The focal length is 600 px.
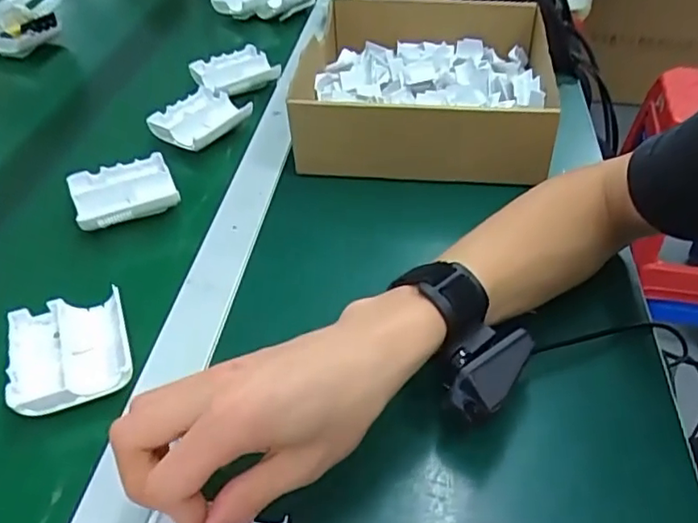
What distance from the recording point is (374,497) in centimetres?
32.1

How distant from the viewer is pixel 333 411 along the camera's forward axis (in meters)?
0.282

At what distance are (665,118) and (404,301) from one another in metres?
0.963

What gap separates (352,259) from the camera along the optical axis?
52.9 cm

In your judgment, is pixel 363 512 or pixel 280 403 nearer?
pixel 280 403

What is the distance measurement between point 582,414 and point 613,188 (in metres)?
0.148

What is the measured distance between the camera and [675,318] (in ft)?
3.851

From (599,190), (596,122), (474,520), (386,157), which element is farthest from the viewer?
(596,122)

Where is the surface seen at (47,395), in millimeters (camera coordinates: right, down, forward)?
(-175, 79, 363)

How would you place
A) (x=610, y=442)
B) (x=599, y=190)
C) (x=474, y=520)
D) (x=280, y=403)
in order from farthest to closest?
(x=599, y=190) > (x=610, y=442) > (x=474, y=520) > (x=280, y=403)

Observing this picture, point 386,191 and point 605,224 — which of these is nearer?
point 605,224

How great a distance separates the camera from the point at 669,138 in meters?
0.343

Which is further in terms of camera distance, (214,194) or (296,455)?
(214,194)

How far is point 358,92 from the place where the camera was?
1.871 ft

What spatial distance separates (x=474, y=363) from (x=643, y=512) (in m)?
0.120

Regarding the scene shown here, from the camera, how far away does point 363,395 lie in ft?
0.949

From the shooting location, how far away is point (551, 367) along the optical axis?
14.77 inches

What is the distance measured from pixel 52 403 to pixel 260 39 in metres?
0.601

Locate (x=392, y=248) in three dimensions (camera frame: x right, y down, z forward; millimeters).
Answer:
(40, -11, 530)

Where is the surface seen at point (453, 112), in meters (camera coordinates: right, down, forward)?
(0.084, -0.118, 0.474)

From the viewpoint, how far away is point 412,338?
309 millimetres

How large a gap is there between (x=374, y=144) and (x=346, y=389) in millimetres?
270

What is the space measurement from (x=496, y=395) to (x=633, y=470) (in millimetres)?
95
